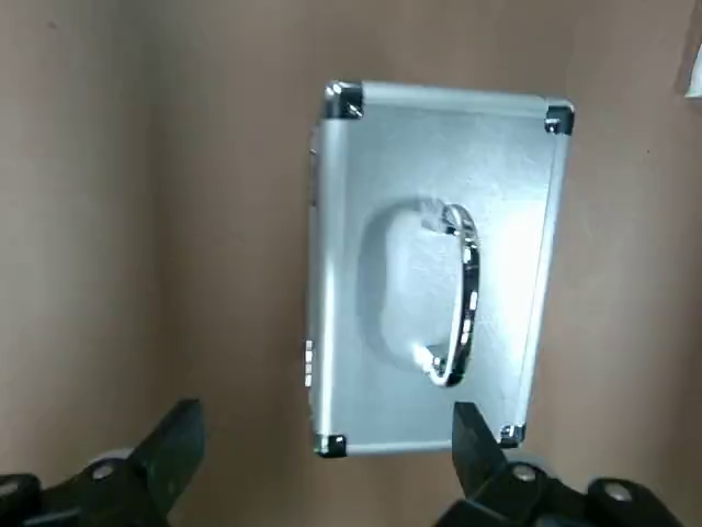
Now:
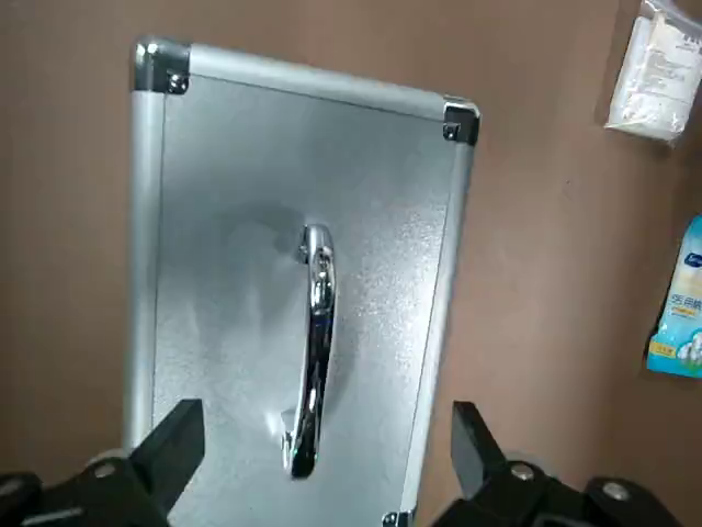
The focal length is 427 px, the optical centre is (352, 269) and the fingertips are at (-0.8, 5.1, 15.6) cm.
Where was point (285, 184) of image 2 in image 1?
[428, 177]
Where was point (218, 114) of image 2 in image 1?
[383, 131]
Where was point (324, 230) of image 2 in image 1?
[461, 208]
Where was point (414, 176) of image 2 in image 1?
[522, 163]
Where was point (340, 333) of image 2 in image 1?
[480, 283]
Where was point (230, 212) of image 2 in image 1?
[390, 200]
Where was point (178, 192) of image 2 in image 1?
[355, 189]
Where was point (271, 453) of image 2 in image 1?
[418, 377]
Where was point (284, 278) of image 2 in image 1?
[427, 246]
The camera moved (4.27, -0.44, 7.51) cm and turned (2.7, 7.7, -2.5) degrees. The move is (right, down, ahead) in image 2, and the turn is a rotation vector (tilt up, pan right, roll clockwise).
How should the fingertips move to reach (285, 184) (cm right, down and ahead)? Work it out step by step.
Match in image 1: (428, 177)
Lens distortion: small
With the camera's turn undone = (428, 177) rotated by (-2.7, -7.7, 2.5) degrees = (373, 201)
Shift in x = 373 - 285 = 88 px
Pixels from centre = 373 - 352 = 21 px
Depth = (focal length * move right - pixels from centre * move ahead) / shift = (427 * 4.27 - 21 * 7.51) / 88 = (1823.29 - 157.71) / 88 = 1665.58 / 88 = 18.9 cm
Right of the camera = (x - centre x) * depth / focal length = (285 - 352) * 18.9 / 427 = -3.0 cm
Down from the camera = (y - centre y) * depth / focal length = (184 - 269) * 18.9 / 427 = -3.8 cm
Offset = (right, down, depth) - fingertips = (-3.0, -3.8, 18.9) - (-0.8, 5.1, 15.6) = (-2.2, -8.9, 3.3) cm
Between the fingers? no
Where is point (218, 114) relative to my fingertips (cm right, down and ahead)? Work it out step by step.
Match in image 1: (383, 131)
Lens distortion: small
With the camera's turn undone = (383, 131) rotated by (-2.7, -7.7, 2.5) degrees = (331, 153)
Shift in x = 331 - 218 = 113 px
Pixels from centre = 331 - 352 = -21 px
Depth = (focal length * move right - pixels from centre * move ahead) / shift = (427 * 4.27 - (-21) * 7.51) / 113 = (1823.29 - (-157.71)) / 113 = 1981 / 113 = 17.5 cm
Right of the camera = (x - centre x) * depth / focal length = (218 - 352) * 17.5 / 427 = -5.5 cm
Down from the camera = (y - centre y) * depth / focal length = (114 - 269) * 17.5 / 427 = -6.4 cm
Offset = (right, down, depth) - fingertips = (-5.5, -6.4, 17.5) - (-0.8, 5.1, 15.6) = (-4.7, -11.5, 1.9) cm
Between the fingers? no
